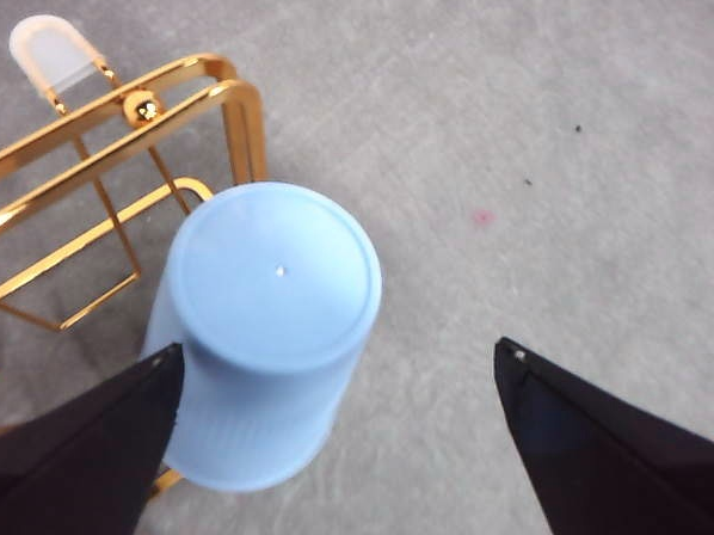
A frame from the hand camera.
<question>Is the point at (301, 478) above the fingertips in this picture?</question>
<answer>No</answer>
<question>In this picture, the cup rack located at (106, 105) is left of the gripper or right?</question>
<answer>Left</answer>
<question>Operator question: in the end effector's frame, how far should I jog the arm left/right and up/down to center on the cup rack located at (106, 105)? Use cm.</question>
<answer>5.3 cm left, 5.9 cm up</answer>
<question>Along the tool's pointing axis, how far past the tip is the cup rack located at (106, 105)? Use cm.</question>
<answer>1.2 cm</answer>
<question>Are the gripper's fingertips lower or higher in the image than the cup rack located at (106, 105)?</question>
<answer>Lower</answer>
